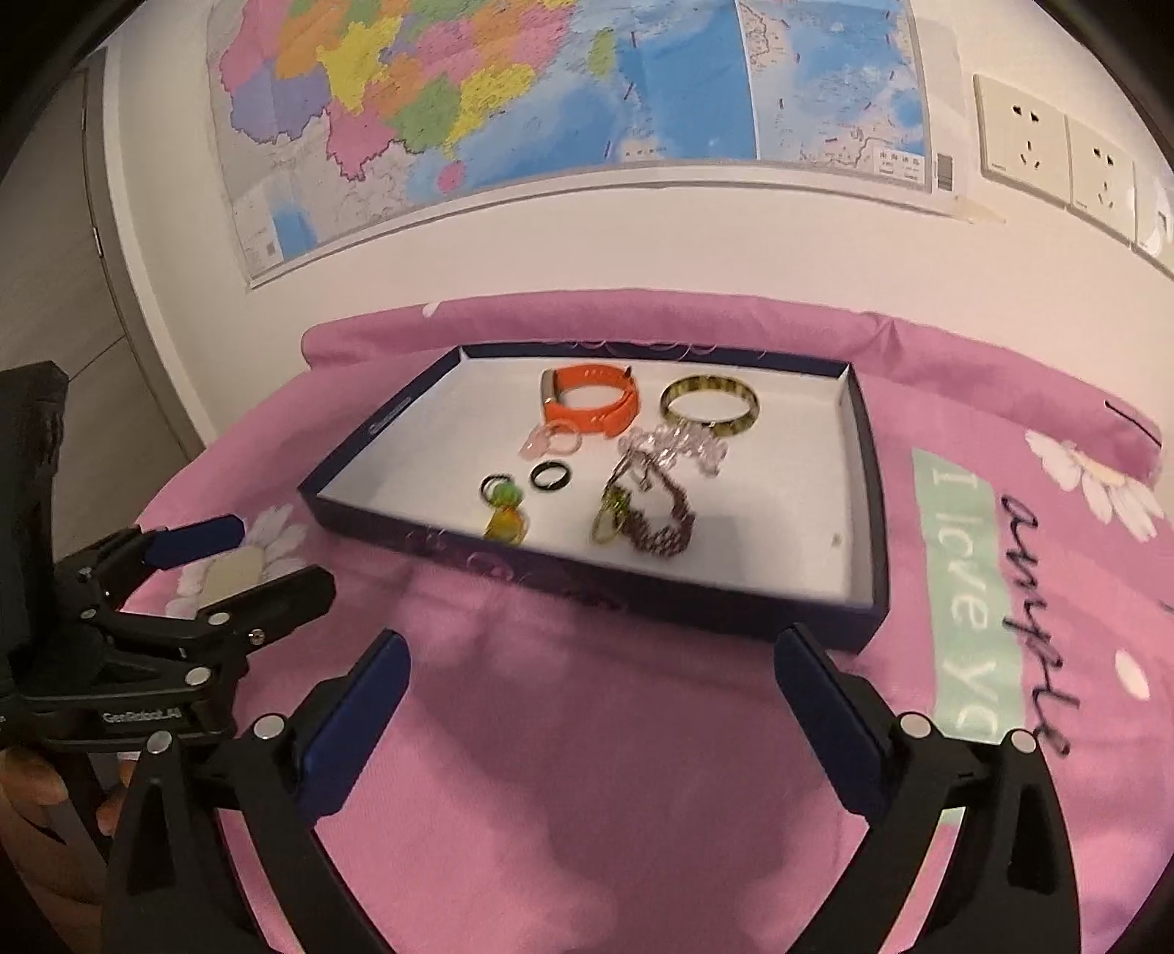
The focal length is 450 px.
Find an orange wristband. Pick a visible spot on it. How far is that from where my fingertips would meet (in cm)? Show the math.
Where the fingertips would meet: at (593, 632), depth ≈ 12.9 cm
Orange wristband: at (613, 419), depth ≈ 25.4 cm
Forward = object depth − fingertip depth = 25.4 − 12.9 = 12.5 cm
Right of the fingertips ≈ 1.3 cm
Down from the fingertips ≈ -8.7 cm
Straight-line distance = √(forward² + right² + down²) = √(12.5² + 1.3² + (-8.7)²) = 15.3 cm
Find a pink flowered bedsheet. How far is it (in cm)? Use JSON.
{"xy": [577, 776], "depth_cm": 13.0}
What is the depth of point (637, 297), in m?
0.343
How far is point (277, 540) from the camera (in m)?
0.243
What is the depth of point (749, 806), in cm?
11.2
